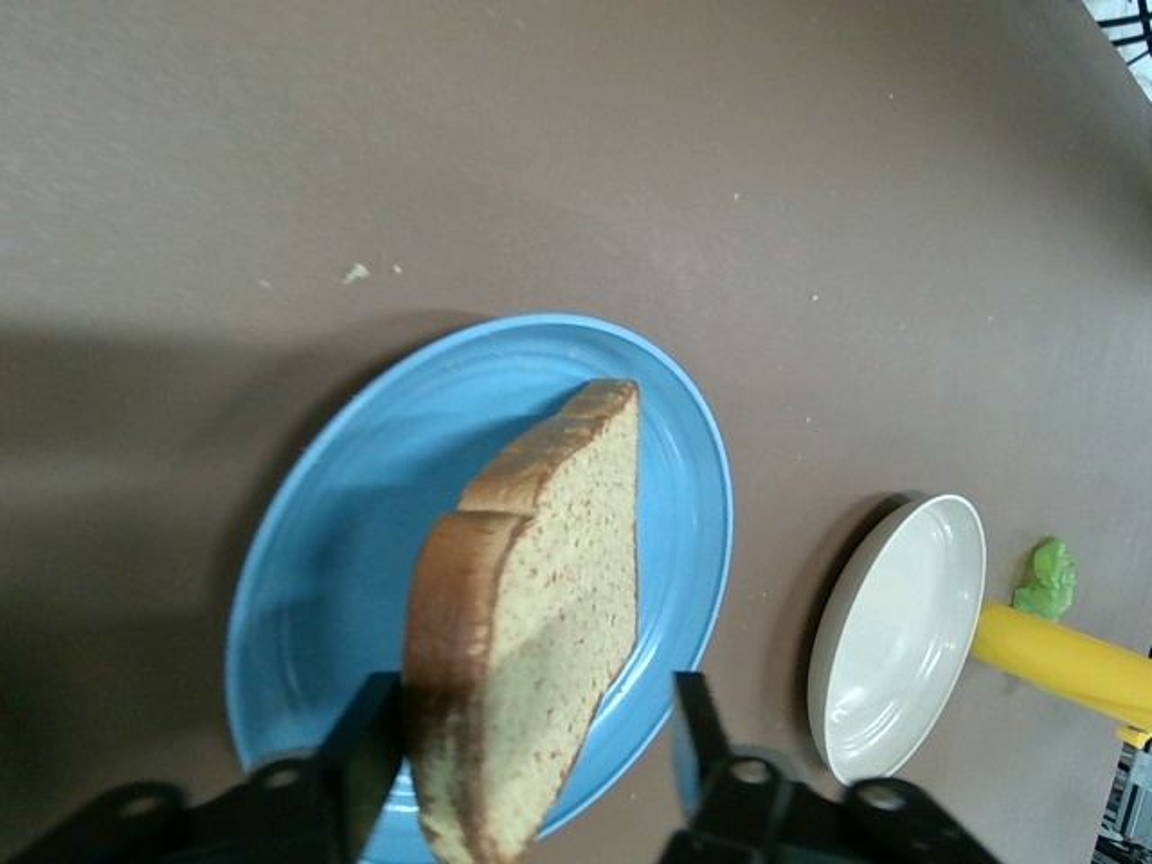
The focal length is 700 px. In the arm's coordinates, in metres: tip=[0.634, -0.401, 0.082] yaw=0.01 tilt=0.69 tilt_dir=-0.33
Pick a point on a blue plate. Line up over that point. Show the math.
Blue plate: at (342, 540)
Going straight down, the gripper lands at: (537, 703)
Error right in the image ≈ -0.017 m
Error up in the image ≈ 0.020 m
Image right, in the arm's axes = (cos(yaw), sin(yaw)) = (cos(0.01), sin(0.01)) = (1.000, 0.010)
Image up, in the arm's axes = (-sin(yaw), cos(yaw)) = (-0.010, 1.000)
Move = error right × image right + error up × image up = -0.017 × (1.000, 0.010) + 0.020 × (-0.010, 1.000) = (-0.017, 0.020) m
Target = tip + move = (0.634, -0.401) + (-0.017, 0.020) = (0.617, -0.381) m
Distance to move = √((-0.017)² + 0.020²) = 0.026 m
Lined up before moving (within 0.02 m)? 0.026 ≥ 0.02, so no
